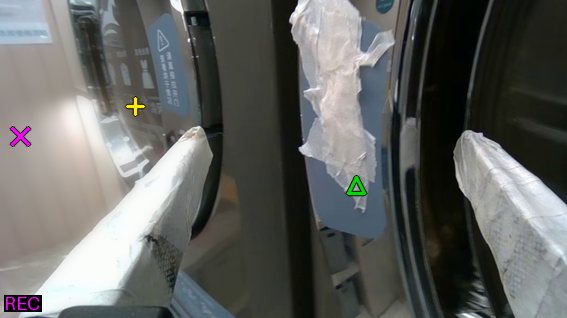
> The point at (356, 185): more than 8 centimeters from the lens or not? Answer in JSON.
{"value": true}
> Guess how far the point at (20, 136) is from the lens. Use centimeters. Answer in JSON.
{"value_cm": 129.4}
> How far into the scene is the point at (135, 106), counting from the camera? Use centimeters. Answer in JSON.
{"value_cm": 54.8}
